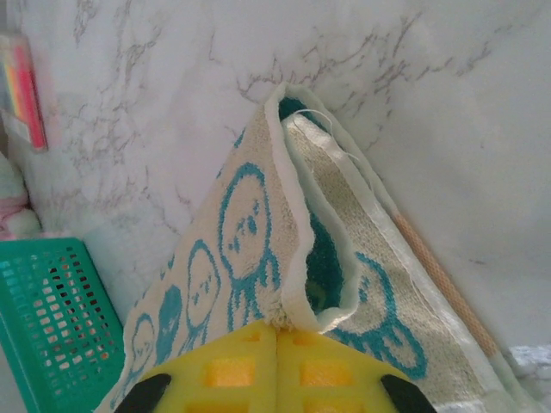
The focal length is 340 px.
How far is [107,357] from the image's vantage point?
393 mm

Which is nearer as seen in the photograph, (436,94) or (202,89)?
(436,94)

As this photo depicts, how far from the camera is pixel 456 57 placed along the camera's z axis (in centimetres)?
10.5

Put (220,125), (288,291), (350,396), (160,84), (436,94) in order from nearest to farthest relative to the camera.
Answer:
(350,396), (288,291), (436,94), (220,125), (160,84)

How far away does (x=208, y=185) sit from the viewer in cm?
21.4

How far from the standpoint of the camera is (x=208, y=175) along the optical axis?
211mm

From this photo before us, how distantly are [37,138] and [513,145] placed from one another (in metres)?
0.502

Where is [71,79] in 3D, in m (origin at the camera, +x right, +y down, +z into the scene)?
(-0.196, -0.125, 0.323)

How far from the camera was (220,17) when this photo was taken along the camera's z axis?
16.9 cm

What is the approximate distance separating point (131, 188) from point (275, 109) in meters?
0.213

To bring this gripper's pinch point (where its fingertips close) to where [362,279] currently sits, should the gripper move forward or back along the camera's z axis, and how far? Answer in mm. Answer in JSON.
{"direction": "forward", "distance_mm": 43}

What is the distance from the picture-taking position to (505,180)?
0.105m

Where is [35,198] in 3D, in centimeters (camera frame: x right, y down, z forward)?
(-40.9, -1.9, 57.3)

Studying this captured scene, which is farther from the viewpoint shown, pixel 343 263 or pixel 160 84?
pixel 160 84

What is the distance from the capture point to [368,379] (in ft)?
0.205

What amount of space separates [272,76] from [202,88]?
0.055 meters

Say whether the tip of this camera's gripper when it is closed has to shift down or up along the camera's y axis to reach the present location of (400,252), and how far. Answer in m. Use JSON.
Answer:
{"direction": "up", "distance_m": 0.020}

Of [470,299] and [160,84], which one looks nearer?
[470,299]

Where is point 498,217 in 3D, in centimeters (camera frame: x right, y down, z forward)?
(7.2, 0.3, 10.9)

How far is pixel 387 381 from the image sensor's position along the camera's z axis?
0.062 meters

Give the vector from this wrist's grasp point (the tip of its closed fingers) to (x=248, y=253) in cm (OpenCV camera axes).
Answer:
(-1.1, -1.9, 4.0)

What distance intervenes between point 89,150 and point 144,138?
0.124 m

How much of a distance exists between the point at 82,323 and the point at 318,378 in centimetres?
40.8

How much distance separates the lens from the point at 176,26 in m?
0.194

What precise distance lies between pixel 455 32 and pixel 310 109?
55 millimetres

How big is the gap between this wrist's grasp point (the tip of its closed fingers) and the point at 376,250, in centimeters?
5.8

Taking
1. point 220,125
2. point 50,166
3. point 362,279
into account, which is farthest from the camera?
point 50,166
